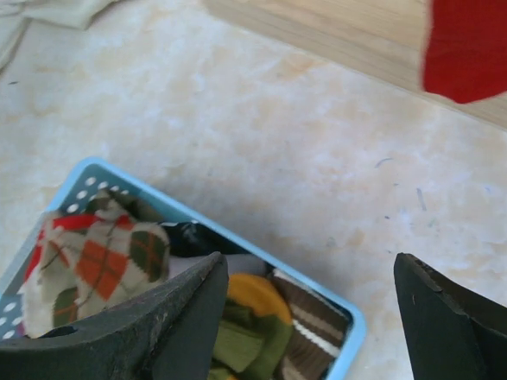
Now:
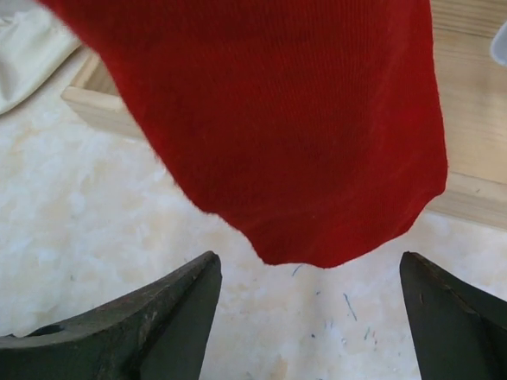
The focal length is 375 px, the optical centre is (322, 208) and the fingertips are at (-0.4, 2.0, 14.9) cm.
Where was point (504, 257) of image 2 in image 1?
out of view
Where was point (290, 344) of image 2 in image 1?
[368, 220]
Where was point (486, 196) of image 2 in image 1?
out of view
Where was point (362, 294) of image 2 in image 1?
[433, 191]
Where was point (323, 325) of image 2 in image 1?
[396, 210]
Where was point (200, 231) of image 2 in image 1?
[302, 120]
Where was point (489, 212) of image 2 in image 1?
out of view
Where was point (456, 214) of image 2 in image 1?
out of view
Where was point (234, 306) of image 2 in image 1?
[325, 184]
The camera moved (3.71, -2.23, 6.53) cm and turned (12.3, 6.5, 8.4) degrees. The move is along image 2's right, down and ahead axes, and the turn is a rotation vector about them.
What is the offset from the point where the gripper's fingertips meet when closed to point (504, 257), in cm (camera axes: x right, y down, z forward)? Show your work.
Same point in image 1: out of view, so can't triangulate
Depth by eye ≈ 32.5 cm
Right of the camera = (x − centre x) × depth ÷ focal length = (504 − 322) × 32.5 ÷ 375 = 15.8 cm
Down from the camera = (y − centre y) × depth ÷ focal length = (257 − 208) × 32.5 ÷ 375 = 4.2 cm
From the fingertips = (right, down, depth) − fingertips = (15.8, 4.2, 32.5) − (-0.4, 2.0, 14.9) = (16.2, 2.2, 17.6) cm
Between the fingers? no
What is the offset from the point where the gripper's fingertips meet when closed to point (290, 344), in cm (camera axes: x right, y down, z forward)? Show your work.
Same point in image 1: (368, 220)
Lens distortion: small
Without the rotation = (368, 220) rotated by (-12.3, -6.5, -8.4) degrees = (333, 298)
Parallax in y = 298 − 344 = -46 px
Pixels from centre = 298 − 208 = 90 px
Depth = (focal length × move down − pixels from centre × move ahead) ÷ parallax = (375 × (-2.23) − 90 × 6.53) ÷ (-46) = (-836.25 − 587.7) ÷ (-46) = -1423.95 ÷ (-46) = 31.0 cm
Right of the camera = (x − centre x) × depth ÷ focal length = (290 − 322) × 31.0 ÷ 375 = -2.6 cm
Down from the camera = (y − centre y) × depth ÷ focal length = (344 − 208) × 31.0 ÷ 375 = 11.2 cm
From the fingertips = (right, down, depth) − fingertips = (-2.6, 11.2, 31.0) − (-0.4, 2.0, 14.9) = (-2.2, 9.2, 16.1) cm
Between the fingers? no
